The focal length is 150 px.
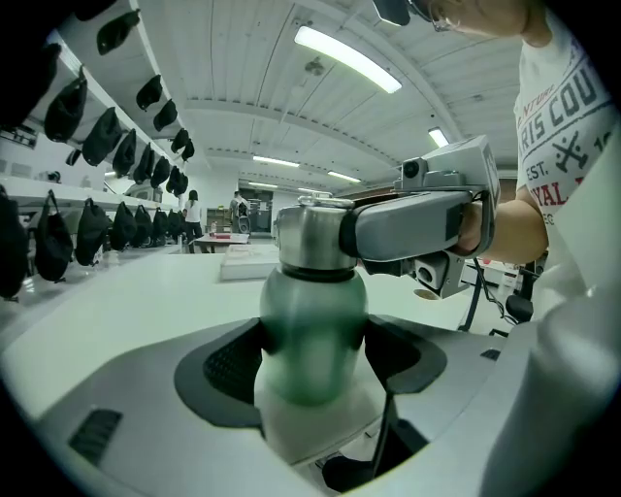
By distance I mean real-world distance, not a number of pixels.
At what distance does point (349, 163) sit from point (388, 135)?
164.2 centimetres

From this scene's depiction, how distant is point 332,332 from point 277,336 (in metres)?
0.035

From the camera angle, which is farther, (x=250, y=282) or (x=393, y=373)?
(x=250, y=282)

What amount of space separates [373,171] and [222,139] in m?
4.333

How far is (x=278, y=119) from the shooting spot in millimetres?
2015

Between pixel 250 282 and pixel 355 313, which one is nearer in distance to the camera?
pixel 355 313

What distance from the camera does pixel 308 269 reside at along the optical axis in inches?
3.22

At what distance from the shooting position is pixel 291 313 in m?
0.078

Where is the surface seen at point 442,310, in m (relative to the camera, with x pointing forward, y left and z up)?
(0.201, -0.236, -0.115)

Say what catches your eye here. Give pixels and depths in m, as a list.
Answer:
- bottle (313, 319): 0.076 m

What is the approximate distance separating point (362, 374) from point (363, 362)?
1.5 cm

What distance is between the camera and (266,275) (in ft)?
1.070

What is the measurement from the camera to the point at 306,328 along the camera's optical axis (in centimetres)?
7.7

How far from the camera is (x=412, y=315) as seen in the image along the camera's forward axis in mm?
195

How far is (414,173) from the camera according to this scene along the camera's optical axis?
0.115m

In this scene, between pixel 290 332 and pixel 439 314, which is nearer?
pixel 290 332

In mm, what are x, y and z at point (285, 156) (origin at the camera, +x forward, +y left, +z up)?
(3827, 775, 2603)

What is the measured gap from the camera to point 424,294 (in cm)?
26.7
